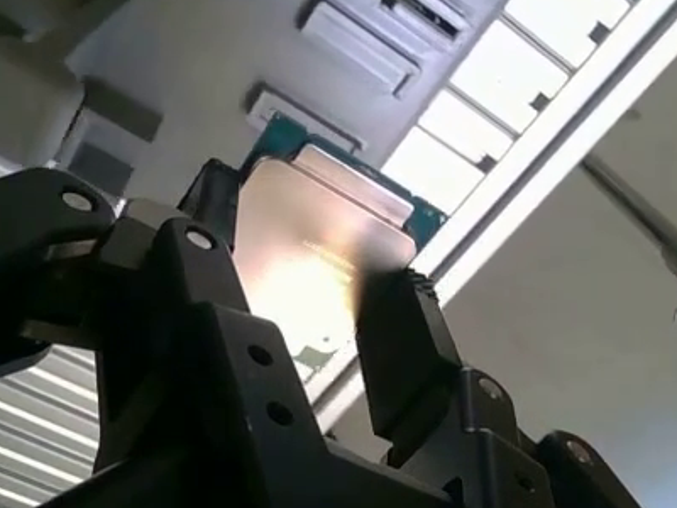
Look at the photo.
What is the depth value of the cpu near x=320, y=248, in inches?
5.8
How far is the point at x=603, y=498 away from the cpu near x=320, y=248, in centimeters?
7.3
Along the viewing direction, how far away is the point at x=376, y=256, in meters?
0.150
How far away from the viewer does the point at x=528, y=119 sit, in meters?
0.352
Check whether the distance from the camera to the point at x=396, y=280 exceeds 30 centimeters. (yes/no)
No.
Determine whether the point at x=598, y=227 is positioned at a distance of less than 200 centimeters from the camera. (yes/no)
Yes.
